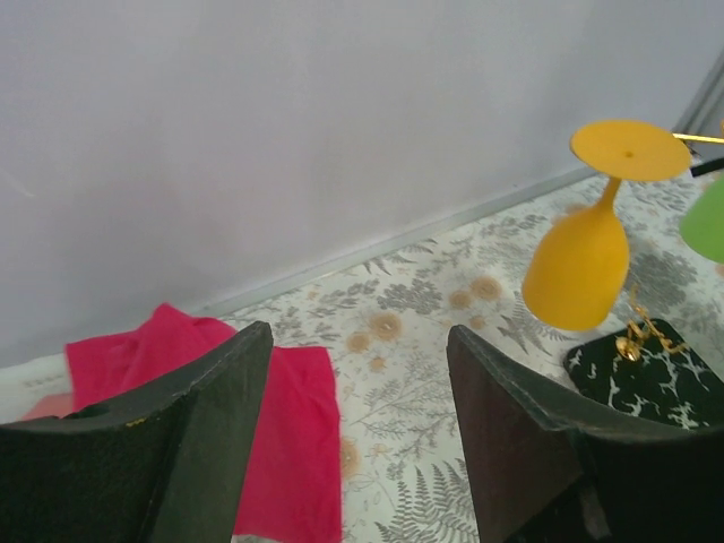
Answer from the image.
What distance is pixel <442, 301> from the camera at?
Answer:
Pixel <442, 301> lies at roughly 0.583m from the camera.
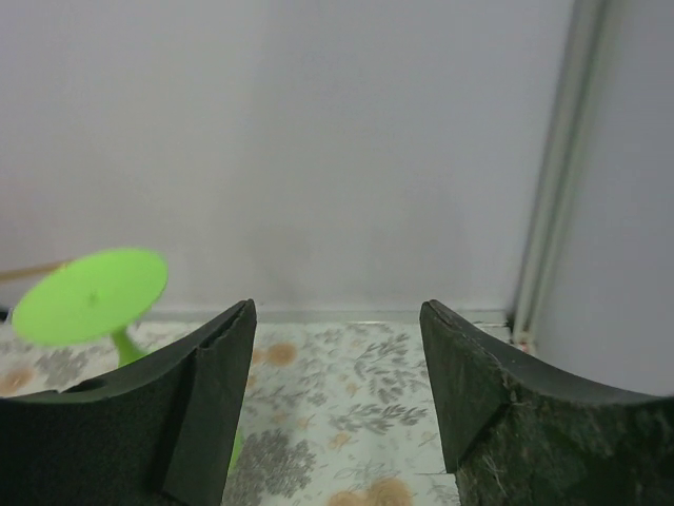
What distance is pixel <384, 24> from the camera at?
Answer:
Pixel <384, 24> lies at roughly 0.372m from the camera.
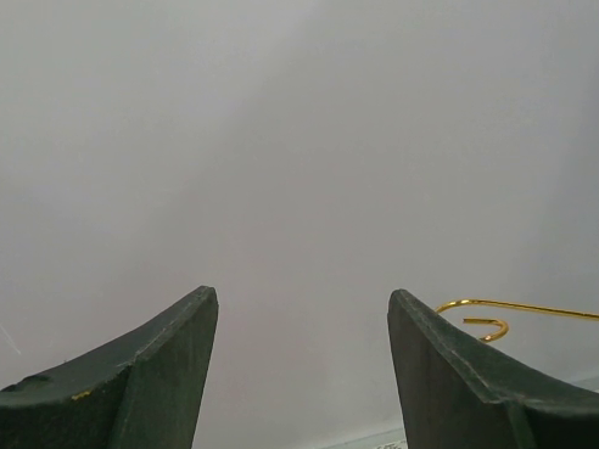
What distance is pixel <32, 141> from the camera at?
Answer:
Pixel <32, 141> lies at roughly 0.469m from the camera.
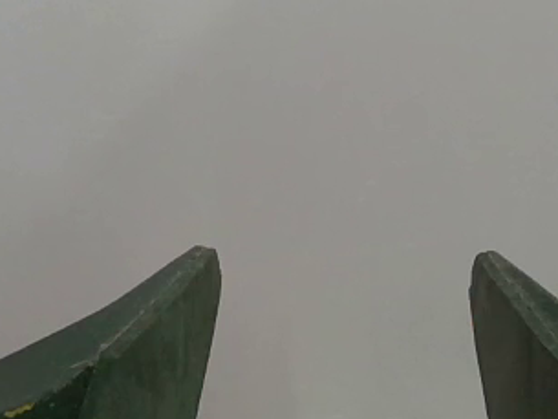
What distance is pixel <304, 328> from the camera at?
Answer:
Pixel <304, 328> lies at roughly 0.587m from the camera.
